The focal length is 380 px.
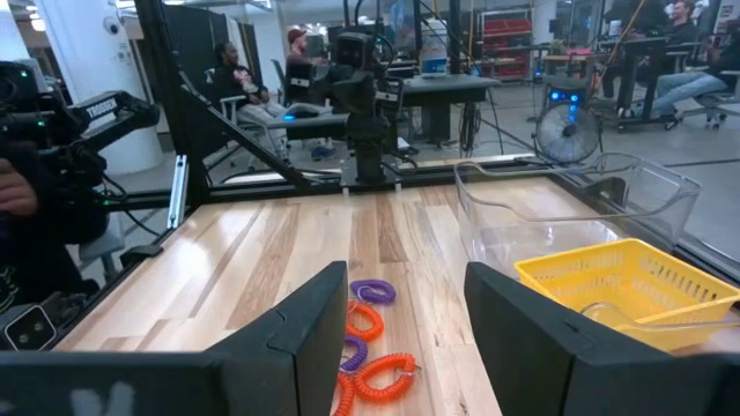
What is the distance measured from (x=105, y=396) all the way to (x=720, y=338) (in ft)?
1.55

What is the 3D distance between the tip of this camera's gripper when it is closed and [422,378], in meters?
0.26

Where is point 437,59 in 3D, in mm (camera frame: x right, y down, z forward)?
(283, -638, 1578)

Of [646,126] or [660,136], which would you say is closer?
[660,136]

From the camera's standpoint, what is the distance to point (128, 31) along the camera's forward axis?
11.408 feet

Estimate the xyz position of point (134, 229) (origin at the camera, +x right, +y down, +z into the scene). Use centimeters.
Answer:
(-46.3, 3.6, 73.2)

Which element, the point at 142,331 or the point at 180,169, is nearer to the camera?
the point at 142,331

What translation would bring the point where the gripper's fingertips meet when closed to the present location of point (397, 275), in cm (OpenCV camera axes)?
(2.4, 6.5, 37.7)

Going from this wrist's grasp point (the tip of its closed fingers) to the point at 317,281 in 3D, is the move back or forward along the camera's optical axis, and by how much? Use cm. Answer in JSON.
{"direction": "back", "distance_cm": 1.8}

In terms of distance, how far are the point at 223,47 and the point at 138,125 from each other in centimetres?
284.7

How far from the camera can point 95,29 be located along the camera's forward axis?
326.0 centimetres

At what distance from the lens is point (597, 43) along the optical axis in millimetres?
3733

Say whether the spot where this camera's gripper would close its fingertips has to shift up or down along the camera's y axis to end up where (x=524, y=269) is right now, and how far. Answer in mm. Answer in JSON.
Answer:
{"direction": "down", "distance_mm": 42}

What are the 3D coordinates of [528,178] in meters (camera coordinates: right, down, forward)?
(0.328, -0.067, 0.776)

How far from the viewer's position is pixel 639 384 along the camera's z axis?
0.150ft

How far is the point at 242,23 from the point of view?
147.89 inches

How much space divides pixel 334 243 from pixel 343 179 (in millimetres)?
239

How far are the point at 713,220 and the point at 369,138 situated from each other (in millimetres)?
2696

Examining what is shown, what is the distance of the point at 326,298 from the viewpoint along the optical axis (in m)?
0.08

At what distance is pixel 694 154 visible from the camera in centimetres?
320.0

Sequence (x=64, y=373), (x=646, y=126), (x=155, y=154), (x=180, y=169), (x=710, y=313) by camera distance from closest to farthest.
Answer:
(x=64, y=373), (x=710, y=313), (x=180, y=169), (x=155, y=154), (x=646, y=126)

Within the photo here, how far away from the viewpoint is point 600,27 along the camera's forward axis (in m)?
3.67

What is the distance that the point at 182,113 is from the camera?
0.71 metres

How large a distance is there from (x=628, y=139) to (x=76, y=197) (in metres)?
4.39

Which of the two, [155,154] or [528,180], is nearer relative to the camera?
[528,180]

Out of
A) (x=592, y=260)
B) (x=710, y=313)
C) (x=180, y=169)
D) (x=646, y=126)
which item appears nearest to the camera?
(x=710, y=313)

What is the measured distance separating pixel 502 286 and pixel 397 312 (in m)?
0.34
